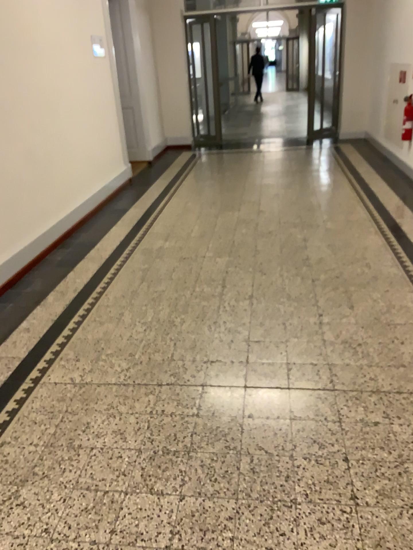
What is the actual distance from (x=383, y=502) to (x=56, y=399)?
1459mm

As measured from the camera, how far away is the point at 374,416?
6.33ft

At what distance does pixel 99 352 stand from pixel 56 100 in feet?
8.75

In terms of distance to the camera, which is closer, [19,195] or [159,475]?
[159,475]

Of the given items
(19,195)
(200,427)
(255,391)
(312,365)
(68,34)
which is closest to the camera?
(200,427)

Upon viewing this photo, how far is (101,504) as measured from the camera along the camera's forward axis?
1.63m

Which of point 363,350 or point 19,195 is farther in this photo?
point 19,195

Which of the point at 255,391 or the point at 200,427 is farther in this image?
the point at 255,391

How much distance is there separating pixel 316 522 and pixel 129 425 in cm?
85

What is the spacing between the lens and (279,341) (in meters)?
2.50

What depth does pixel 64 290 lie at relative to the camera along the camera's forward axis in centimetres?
327

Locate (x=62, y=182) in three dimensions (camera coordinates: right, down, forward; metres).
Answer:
(-1.33, -0.83, 4.22)

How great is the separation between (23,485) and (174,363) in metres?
0.89

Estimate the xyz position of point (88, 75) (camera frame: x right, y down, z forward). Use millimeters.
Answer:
(-1275, -2123, 4922)

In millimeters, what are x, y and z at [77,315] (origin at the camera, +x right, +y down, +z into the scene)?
(-822, 269, 2910)

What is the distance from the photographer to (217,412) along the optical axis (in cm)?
202

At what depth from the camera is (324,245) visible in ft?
12.3

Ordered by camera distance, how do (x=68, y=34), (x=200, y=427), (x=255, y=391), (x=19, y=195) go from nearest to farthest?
(x=200, y=427) → (x=255, y=391) → (x=19, y=195) → (x=68, y=34)

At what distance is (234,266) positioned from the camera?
3457 millimetres

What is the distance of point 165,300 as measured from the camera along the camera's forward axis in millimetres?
3016

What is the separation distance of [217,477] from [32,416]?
0.91 metres

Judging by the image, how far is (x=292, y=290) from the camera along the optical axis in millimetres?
3047

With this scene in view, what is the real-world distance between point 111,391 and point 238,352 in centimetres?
68
